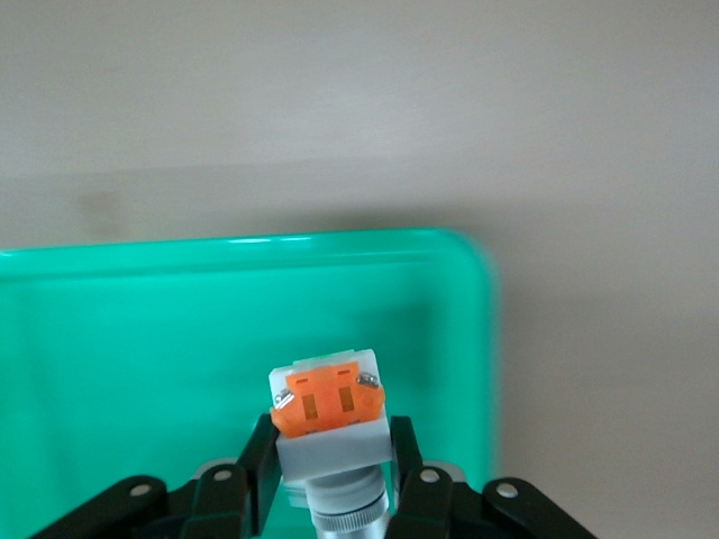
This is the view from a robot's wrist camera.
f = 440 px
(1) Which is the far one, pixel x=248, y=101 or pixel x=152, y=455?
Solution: Pixel x=152, y=455.
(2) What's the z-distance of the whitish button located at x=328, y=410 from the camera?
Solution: 0.146m.
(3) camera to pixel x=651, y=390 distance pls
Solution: 0.293m.
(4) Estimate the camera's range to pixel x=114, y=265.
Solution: 0.265m.
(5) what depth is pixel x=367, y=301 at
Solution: 0.276m.
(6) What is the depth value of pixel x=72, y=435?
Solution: 0.309m.
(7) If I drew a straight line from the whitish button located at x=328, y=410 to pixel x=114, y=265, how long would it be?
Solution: 0.192m.
